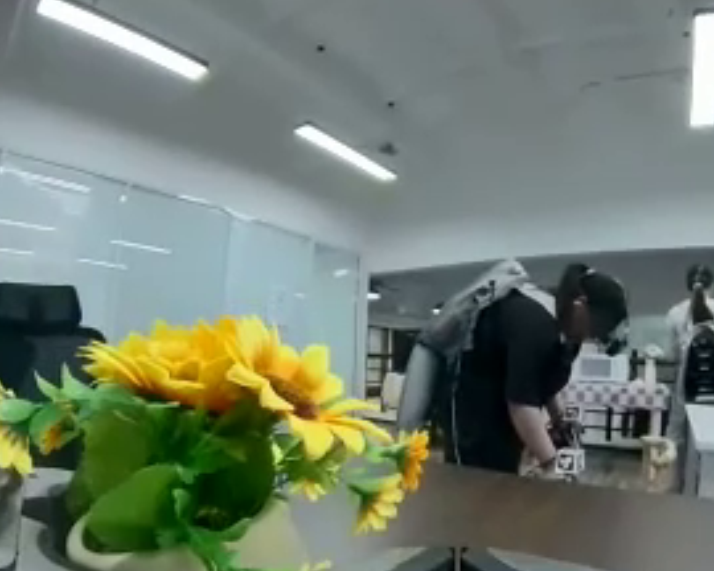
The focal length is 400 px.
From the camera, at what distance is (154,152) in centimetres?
408.4

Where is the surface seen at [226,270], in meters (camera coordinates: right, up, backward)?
(-1.462, 0.175, -4.603)

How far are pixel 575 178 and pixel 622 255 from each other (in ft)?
3.596

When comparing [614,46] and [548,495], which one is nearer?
[548,495]

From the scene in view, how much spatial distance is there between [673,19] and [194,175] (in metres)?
4.769

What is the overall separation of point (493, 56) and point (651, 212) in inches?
94.19

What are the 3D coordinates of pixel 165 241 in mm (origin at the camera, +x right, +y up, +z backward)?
(-1954, 464, -4139)

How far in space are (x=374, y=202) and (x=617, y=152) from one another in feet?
11.746

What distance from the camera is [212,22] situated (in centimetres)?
349.7

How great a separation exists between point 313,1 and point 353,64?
858 millimetres

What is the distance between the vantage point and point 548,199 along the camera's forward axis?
4.474m

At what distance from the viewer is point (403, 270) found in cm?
586.0

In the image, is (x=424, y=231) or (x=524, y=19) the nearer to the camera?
(x=524, y=19)

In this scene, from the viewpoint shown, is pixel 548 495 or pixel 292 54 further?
pixel 292 54

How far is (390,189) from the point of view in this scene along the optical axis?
6106 millimetres

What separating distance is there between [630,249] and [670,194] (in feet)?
2.590

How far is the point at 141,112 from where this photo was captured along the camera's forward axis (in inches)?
155.78

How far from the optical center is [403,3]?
124.07 inches

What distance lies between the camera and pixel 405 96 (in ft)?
14.495

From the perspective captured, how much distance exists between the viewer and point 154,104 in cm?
404.1

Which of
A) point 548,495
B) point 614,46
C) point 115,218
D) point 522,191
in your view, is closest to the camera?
point 548,495

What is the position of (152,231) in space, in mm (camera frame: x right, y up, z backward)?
(-2054, 562, -4046)

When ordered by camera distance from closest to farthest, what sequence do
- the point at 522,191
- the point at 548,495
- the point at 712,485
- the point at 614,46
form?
the point at 548,495
the point at 712,485
the point at 614,46
the point at 522,191
